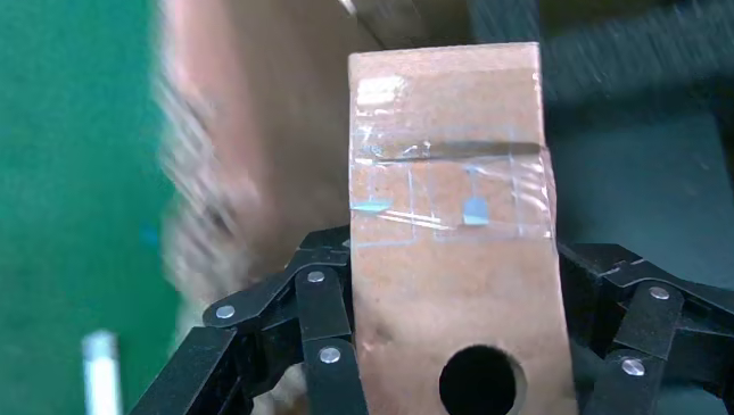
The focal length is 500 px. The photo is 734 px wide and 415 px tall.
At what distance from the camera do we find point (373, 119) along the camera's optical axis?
0.441ft

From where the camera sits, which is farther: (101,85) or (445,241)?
(101,85)

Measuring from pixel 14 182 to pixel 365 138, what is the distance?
1.230 feet

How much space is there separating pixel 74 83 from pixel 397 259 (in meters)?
0.356

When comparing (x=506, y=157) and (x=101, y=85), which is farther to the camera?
(x=101, y=85)

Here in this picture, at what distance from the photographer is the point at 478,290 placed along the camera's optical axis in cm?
12.4

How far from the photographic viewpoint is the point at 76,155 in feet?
1.262

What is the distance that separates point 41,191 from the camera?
1.284ft

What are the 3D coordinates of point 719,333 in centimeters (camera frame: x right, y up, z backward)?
(7.5, -2.7, -9.9)

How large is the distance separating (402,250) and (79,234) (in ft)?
1.129

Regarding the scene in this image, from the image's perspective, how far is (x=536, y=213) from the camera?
124 mm

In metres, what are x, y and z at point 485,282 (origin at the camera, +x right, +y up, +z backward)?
(0.030, -0.019, -0.124)

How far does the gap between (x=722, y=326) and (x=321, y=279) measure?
0.090 m

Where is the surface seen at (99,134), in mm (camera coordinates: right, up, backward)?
(-197, 54, -380)

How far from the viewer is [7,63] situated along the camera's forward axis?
393mm

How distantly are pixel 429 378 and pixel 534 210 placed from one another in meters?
0.050

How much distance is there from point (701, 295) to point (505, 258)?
0.146ft

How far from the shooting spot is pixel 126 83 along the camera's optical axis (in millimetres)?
374

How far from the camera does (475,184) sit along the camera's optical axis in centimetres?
12.7

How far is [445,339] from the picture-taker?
12.3cm

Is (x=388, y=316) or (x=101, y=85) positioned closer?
(x=388, y=316)
